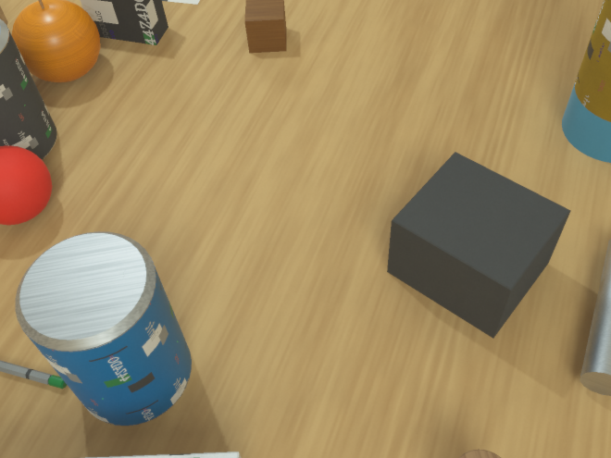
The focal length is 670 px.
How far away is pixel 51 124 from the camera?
559 millimetres

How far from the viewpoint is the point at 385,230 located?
497 mm

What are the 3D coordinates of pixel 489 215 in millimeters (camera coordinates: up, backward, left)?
(9, -424, -117)

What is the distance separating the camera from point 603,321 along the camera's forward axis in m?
0.417

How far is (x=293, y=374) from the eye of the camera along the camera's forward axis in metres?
0.432

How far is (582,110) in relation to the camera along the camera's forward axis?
0.512 m

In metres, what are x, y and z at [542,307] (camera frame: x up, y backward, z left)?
(-0.053, -0.452, -0.161)

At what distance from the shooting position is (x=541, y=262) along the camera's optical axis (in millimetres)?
435

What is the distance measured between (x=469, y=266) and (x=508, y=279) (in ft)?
0.078

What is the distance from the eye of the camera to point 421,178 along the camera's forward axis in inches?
20.72

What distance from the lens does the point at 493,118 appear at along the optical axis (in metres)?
0.562

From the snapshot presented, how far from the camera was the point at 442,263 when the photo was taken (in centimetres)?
42.0

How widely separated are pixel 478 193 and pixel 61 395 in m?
0.300

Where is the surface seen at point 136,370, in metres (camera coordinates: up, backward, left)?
(-0.077, -0.365, 0.092)

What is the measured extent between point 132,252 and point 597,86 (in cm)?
35.1

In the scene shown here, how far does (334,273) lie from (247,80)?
0.737ft

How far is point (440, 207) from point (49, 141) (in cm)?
33.0

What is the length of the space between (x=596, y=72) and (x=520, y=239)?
15.9 centimetres
